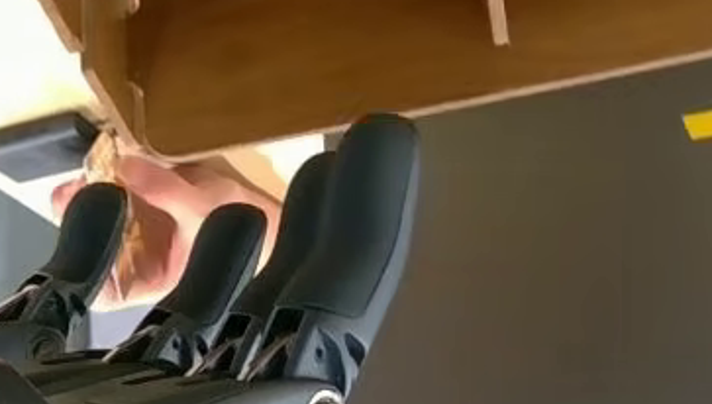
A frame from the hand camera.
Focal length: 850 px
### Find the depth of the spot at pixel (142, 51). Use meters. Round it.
About 0.24 meters from the camera.

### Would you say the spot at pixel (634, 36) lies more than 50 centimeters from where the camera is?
no

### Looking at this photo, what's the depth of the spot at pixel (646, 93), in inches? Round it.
Looks like 14 inches.

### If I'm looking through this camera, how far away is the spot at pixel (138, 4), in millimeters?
244 millimeters.

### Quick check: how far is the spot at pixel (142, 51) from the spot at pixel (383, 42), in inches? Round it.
They're about 3 inches apart.

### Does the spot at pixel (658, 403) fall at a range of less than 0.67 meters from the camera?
yes

